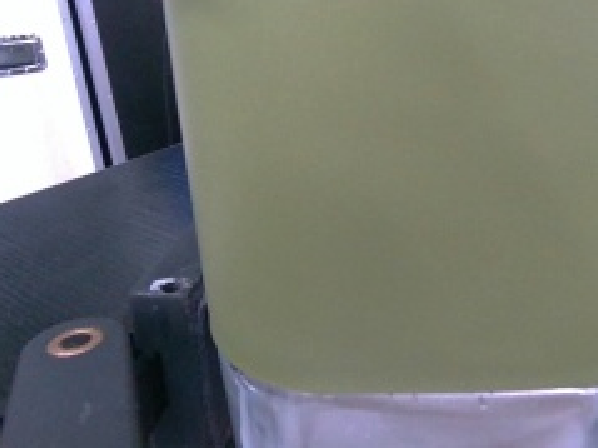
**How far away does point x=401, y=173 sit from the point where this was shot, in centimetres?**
5.3 cm.

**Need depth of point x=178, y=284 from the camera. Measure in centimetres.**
8.1 cm.

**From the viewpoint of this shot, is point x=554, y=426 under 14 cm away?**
Yes.

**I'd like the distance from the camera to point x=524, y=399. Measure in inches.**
2.4 in.

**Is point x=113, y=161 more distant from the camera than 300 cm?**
No.

